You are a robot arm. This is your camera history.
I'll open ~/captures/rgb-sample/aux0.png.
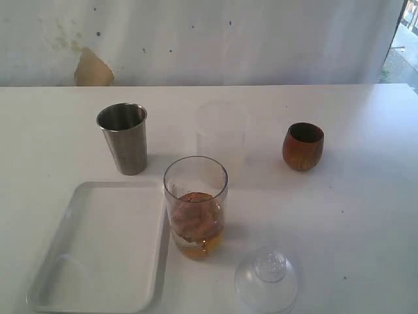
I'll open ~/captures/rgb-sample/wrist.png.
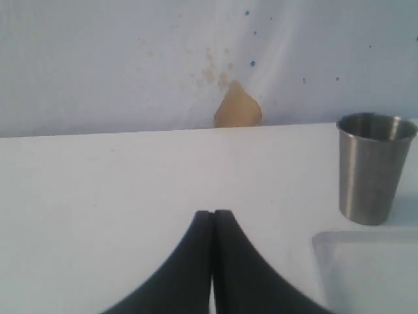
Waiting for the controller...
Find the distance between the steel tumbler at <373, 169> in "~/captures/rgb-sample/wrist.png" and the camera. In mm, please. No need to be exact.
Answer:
375 mm
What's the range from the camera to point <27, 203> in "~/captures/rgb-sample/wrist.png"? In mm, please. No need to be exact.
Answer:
504 mm
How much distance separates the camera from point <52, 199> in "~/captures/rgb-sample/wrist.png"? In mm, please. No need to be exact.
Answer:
512 mm
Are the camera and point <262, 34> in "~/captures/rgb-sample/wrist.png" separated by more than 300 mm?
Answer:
Yep
